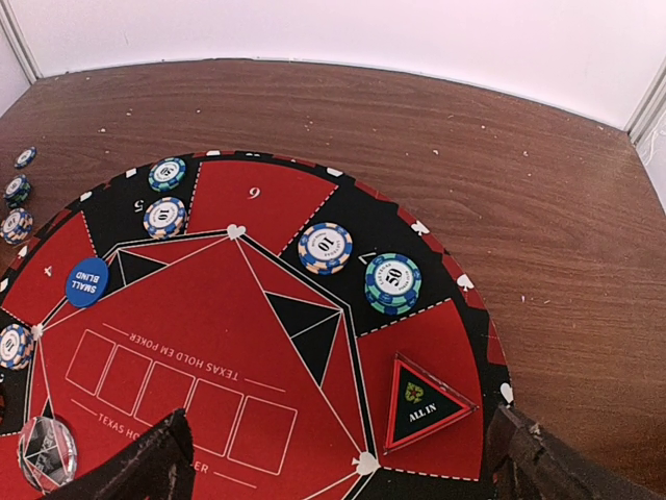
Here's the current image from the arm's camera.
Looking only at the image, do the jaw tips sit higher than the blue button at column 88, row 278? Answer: No.
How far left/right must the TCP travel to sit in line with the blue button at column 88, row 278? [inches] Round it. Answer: Left 9 inches.
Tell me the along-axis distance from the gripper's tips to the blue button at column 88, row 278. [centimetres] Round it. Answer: 16 centimetres.
